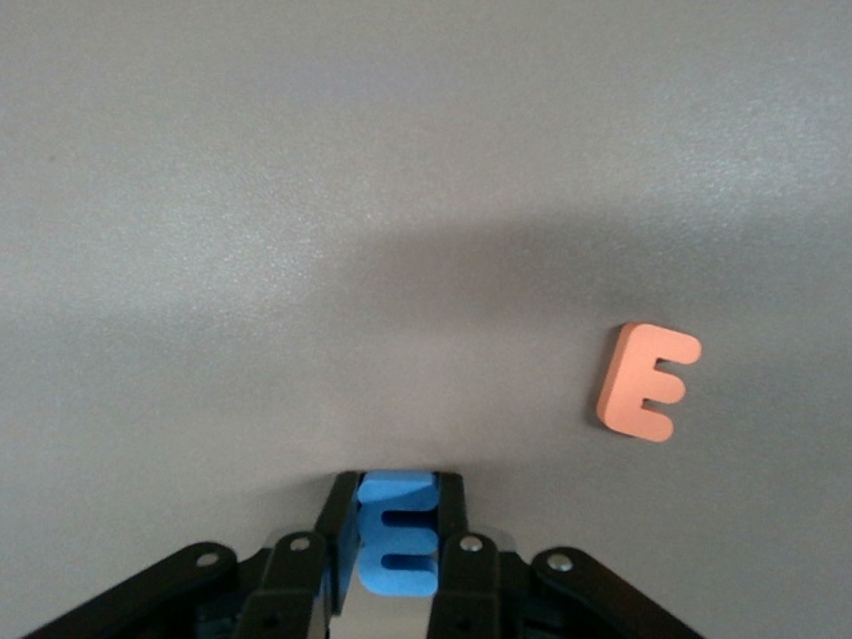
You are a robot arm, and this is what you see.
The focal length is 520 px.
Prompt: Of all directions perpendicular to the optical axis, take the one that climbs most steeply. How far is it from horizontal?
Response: approximately 7°

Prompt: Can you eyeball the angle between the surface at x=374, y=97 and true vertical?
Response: approximately 90°

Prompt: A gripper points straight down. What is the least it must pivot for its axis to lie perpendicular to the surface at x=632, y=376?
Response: approximately 1°

